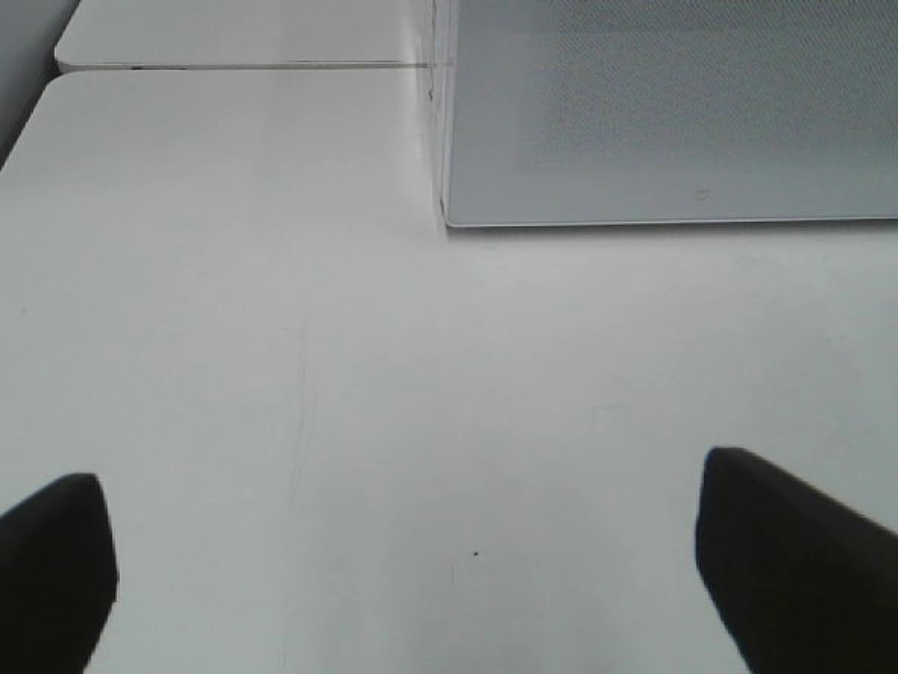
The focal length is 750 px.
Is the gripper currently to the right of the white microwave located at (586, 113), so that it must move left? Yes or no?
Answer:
No.
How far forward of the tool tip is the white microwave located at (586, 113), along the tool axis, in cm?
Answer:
37.7 cm.
